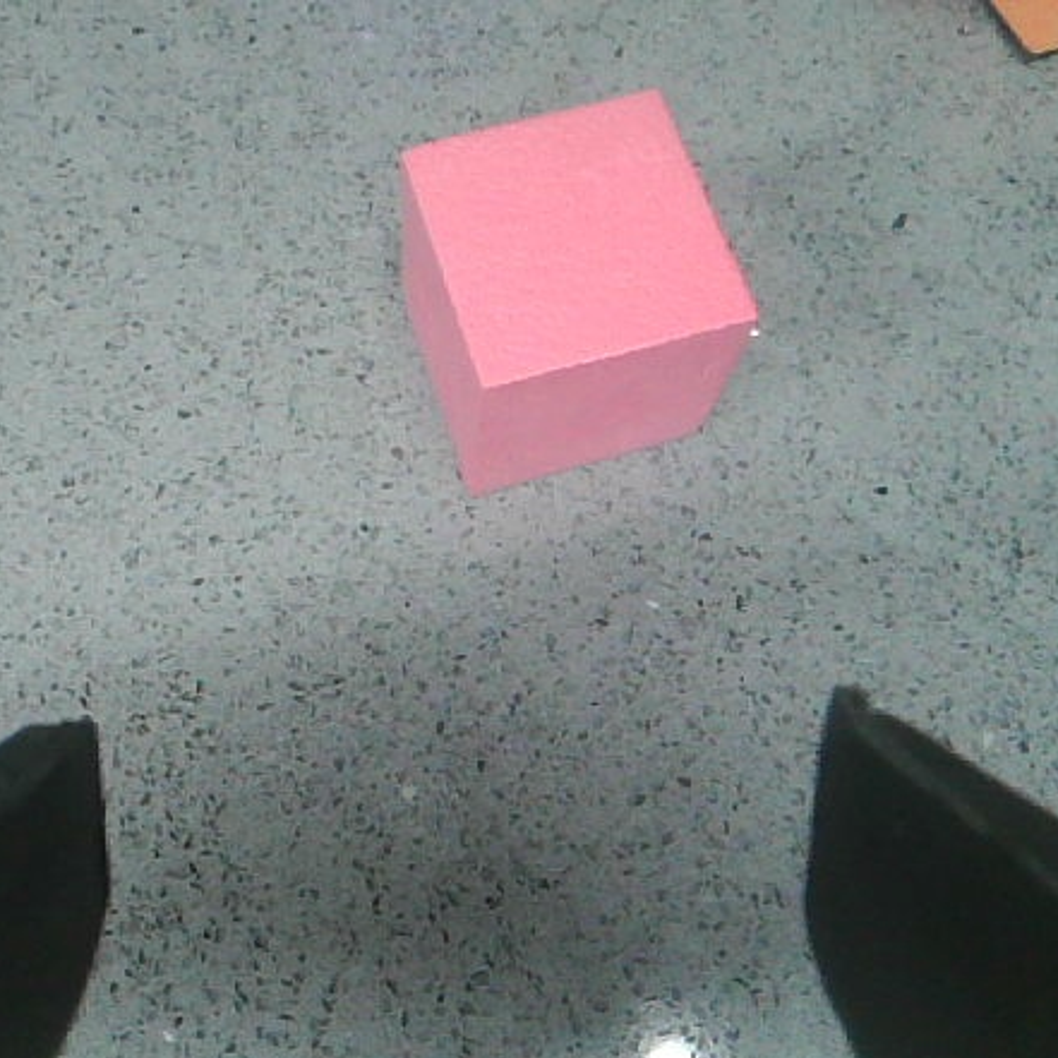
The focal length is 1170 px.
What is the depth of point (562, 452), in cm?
27.5
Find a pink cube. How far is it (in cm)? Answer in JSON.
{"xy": [581, 305], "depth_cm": 23.8}
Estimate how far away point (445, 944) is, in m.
0.250
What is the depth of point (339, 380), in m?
0.294
